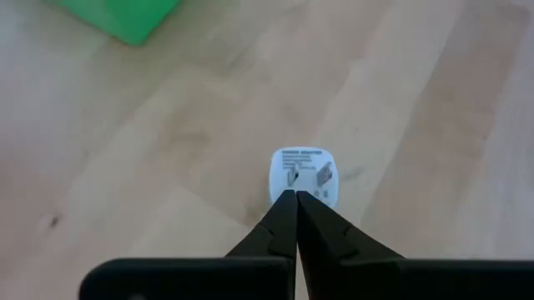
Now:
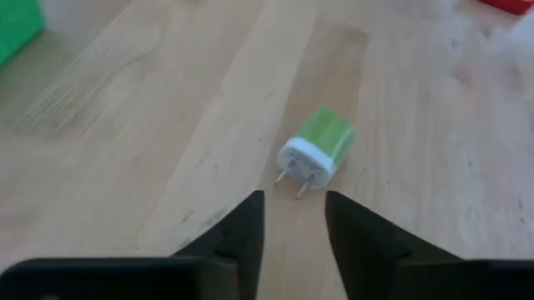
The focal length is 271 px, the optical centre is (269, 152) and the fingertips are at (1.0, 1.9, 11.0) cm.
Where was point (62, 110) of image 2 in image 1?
[226, 49]
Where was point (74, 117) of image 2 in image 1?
[237, 58]
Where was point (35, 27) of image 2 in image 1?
out of view
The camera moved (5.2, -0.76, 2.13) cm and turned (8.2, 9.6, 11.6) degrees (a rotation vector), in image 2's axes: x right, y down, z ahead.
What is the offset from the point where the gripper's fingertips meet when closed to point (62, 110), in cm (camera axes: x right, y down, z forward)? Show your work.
Match in image 1: (226, 49)
Lens distortion: small
Corrected for the turn = (226, 49) rotated by (-8.2, -9.6, -11.6) degrees = (164, 103)
Shift in x = 164 - 62 = 102 px
Pixels from centre = 164 - 269 = -105 px
Depth = (focal length * move right - pixels from centre * move ahead) / shift = (271 * 5.2 - (-105) * 2.13) / 102 = (1409.2 - (-223.65)) / 102 = 1632.85 / 102 = 16.0 cm
Right of the camera ≈ -12.4 cm
Down from the camera ≈ -2.5 cm
From the fingertips = (right, down, depth) - fingertips = (-12.4, -2.5, 16.0) - (1.0, 1.9, 11.0) = (-13.4, -4.4, 5.0) cm
Is that point where the fingertips would close? no
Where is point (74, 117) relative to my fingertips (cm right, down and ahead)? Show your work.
Match in image 1: (237, 58)
Lens distortion: small
Corrected for the turn = (237, 58) rotated by (-8.2, -9.6, -11.6) degrees = (177, 110)
Shift in x = 177 - 74 = 103 px
Pixels from centre = 177 - 269 = -92 px
Depth = (focal length * move right - pixels from centre * move ahead) / shift = (271 * 5.2 - (-92) * 2.13) / 103 = (1409.2 - (-195.96)) / 103 = 1605.16 / 103 = 15.6 cm
Right of the camera = (x - centre x) * depth / focal length = (74 - 269) * 15.6 / 271 = -11.2 cm
Down from the camera = (y - centre y) * depth / focal length = (117 - 152) * 15.6 / 271 = -2.0 cm
From the fingertips = (right, down, depth) - fingertips = (-11.2, -2.0, 15.6) - (1.0, 1.9, 11.0) = (-12.2, -3.9, 4.6) cm
Is that point where the fingertips would close? no
